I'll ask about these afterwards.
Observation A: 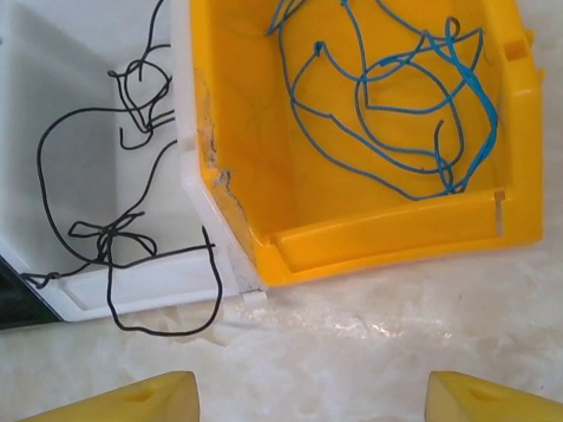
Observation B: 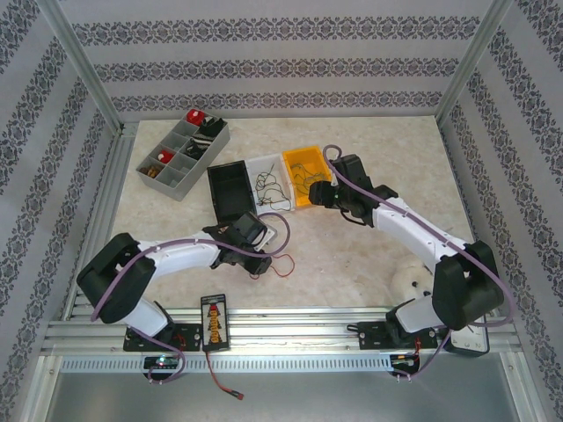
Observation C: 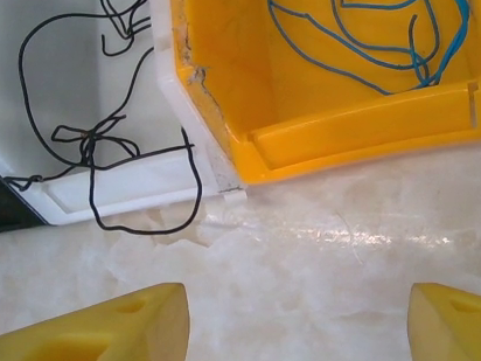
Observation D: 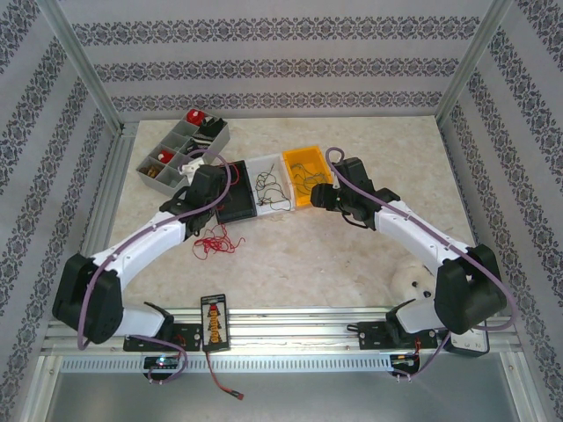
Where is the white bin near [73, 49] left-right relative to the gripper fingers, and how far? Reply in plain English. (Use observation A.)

Probably 14.3 centimetres left.

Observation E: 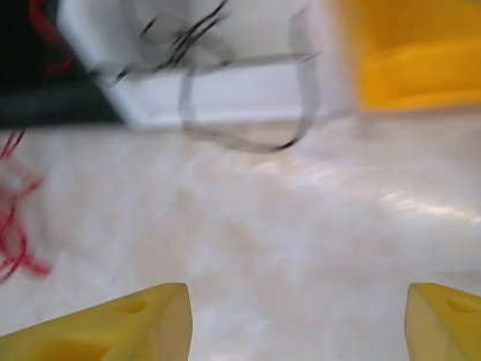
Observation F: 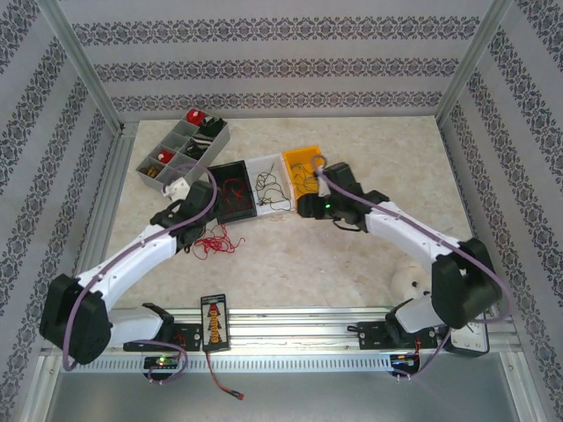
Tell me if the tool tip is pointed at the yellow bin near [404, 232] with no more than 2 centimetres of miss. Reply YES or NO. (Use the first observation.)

NO

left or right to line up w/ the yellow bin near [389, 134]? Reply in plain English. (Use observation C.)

Hmm, right.

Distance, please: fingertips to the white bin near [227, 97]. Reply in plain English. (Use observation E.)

approx 12.6 centimetres

